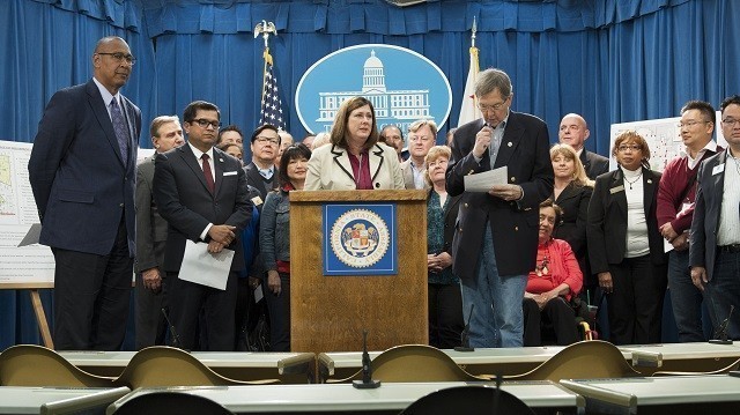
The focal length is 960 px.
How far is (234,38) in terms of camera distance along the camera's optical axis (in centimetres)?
1017

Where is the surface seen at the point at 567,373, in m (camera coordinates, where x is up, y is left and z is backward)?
(-0.54, -0.64, -3.09)

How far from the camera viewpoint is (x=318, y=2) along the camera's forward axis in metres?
10.1

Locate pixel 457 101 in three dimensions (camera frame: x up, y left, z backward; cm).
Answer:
(113, -93, -1018)

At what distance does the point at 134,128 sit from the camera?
5.22m

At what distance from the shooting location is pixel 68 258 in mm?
4750

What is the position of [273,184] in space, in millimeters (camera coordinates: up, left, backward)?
(172, 719, -7133)

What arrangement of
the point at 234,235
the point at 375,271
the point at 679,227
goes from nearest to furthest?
the point at 375,271, the point at 234,235, the point at 679,227

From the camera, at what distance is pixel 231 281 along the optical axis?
5363 millimetres

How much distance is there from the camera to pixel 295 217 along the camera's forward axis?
4.30m

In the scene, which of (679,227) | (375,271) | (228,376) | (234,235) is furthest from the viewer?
(679,227)

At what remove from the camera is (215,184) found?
548 cm

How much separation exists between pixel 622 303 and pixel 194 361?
4573mm

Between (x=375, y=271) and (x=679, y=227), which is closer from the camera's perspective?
(x=375, y=271)

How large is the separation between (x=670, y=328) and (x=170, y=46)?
19.1 feet

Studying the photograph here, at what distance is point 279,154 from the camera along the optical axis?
752cm

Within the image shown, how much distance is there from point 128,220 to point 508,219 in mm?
1926

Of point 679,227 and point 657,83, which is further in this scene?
point 657,83

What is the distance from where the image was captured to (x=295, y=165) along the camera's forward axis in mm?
6367

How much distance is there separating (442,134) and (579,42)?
180cm

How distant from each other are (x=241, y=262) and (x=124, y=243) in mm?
735

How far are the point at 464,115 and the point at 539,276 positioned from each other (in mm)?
3594

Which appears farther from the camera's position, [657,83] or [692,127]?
[657,83]
